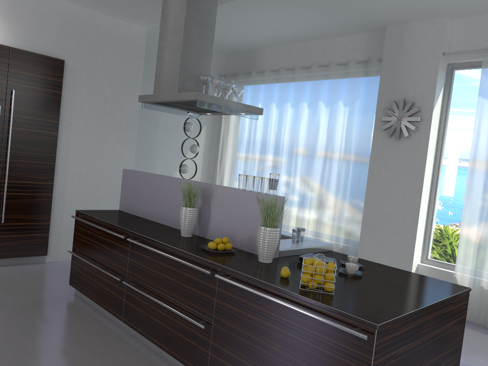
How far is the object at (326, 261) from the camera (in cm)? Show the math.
Edges: (298, 259), (336, 260)
True size ≈ 27.2 cm
Size in pixels = sqrt((336 - 298)^2 + (260 - 259)^2) = 38 px
Focal length ≈ 420 px
Distance from the camera = focal length * true size / size in pixels = 420 * 27.2 / 38 = 300.6 cm
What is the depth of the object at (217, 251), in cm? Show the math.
Edges: (199, 246), (235, 251)
True size ≈ 26.2 cm
Size in pixels = sqrt((235 - 199)^2 + (251 - 246)^2) = 36 px
Distance from the camera = focal length * true size / size in pixels = 420 * 26.2 / 36 = 305.7 cm
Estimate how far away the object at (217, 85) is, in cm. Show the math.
Edges: (218, 76), (217, 96)
True size ≈ 19.6 cm
Size in pixels = sqrt((218 - 217)^2 + (96 - 76)^2) = 20 px
Distance from the camera = focal length * true size / size in pixels = 420 * 19.6 / 20 = 411.6 cm
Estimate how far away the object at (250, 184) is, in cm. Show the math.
Edges: (250, 175), (249, 191)
True size ≈ 12.1 cm
Size in pixels = sqrt((250 - 249)^2 + (191 - 175)^2) = 16 px
Distance from the camera = focal length * true size / size in pixels = 420 * 12.1 / 16 = 317.6 cm
